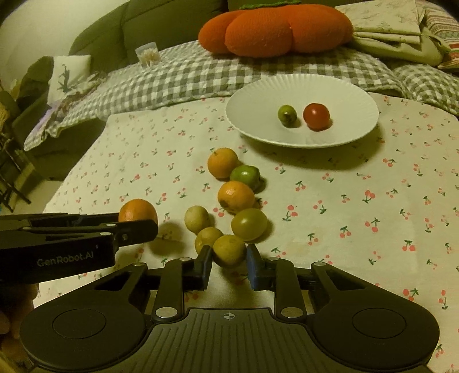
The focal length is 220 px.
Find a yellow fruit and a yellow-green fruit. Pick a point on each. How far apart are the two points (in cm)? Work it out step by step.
Yellow fruit: at (223, 159), depth ≈ 23.1 cm
Yellow-green fruit: at (209, 235), depth ≈ 17.9 cm
Offset in the image plane ≈ 7.3 cm
Depth offset = 23.1 - 17.9 = 5.2 cm
Distance = sqrt(offset in the image plane^2 + depth offset^2) = sqrt(7.3^2 + 5.2^2) = 9.0 cm
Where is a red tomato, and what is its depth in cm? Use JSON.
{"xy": [316, 115], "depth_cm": 24.5}
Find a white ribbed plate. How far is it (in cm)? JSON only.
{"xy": [252, 108], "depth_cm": 29.4}
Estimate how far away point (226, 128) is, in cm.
31.2
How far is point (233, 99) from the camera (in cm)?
29.4
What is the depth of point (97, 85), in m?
0.741
